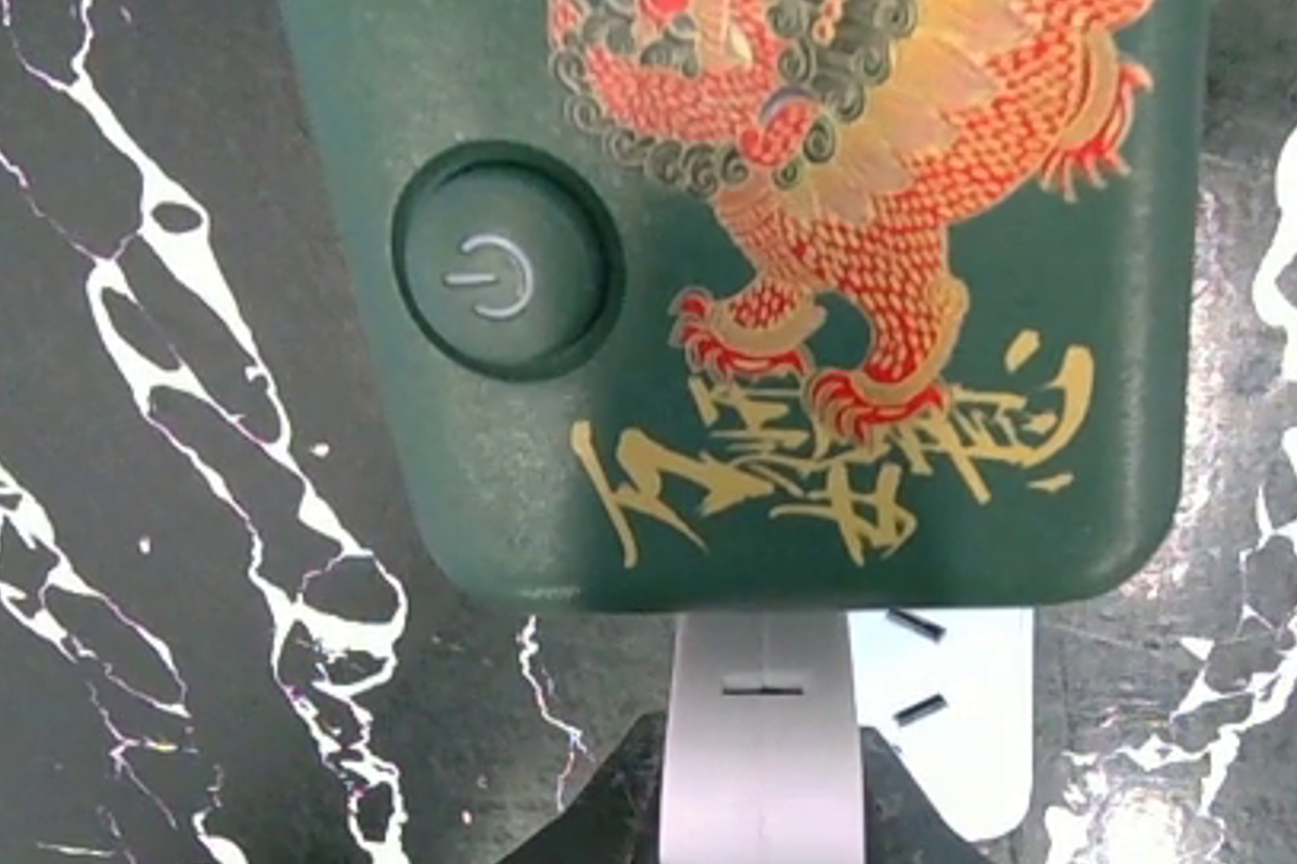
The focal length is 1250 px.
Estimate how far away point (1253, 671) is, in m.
0.187
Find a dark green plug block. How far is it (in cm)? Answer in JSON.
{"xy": [756, 135], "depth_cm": 7.4}
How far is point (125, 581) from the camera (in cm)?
20.7
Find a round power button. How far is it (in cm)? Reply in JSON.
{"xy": [501, 247], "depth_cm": 7.7}
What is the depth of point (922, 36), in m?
0.070
